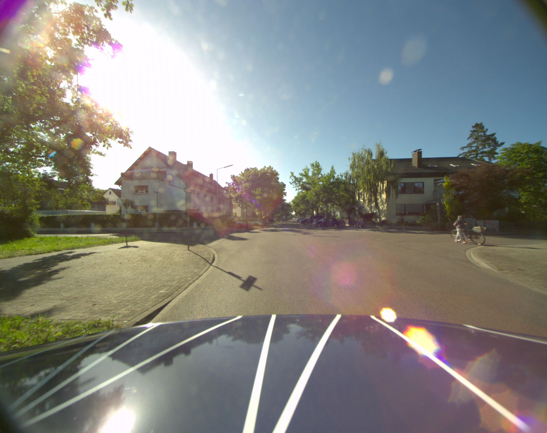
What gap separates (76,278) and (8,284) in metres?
1.19

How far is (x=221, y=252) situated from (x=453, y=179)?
2455 cm

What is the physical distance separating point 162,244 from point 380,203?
2616cm

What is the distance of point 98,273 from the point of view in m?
5.61

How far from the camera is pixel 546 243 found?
11916 millimetres

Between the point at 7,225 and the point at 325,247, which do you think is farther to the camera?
the point at 7,225

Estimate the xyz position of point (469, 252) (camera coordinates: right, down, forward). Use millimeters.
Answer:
(9090, 1589, 8953)

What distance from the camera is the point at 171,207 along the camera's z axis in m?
28.8

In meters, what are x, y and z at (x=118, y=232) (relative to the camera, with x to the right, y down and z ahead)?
(-18.65, 1.62, 22.89)

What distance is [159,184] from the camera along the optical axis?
86.8 feet

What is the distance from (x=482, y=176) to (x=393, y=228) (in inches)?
344

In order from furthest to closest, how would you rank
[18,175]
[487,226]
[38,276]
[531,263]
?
[487,226], [18,175], [531,263], [38,276]

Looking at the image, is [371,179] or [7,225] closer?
[7,225]

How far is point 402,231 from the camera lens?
20.1 meters

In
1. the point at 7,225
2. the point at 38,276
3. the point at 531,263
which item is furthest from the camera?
the point at 7,225

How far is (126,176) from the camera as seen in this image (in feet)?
86.3

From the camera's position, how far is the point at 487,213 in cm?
1833

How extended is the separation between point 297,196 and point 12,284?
64062mm

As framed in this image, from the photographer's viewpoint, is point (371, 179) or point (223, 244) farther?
point (371, 179)

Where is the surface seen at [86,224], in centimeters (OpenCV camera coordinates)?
(-2362, 66, 2417)

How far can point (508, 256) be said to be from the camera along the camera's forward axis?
7.78m

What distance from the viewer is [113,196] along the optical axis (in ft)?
216

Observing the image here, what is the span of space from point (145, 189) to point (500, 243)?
1401 inches
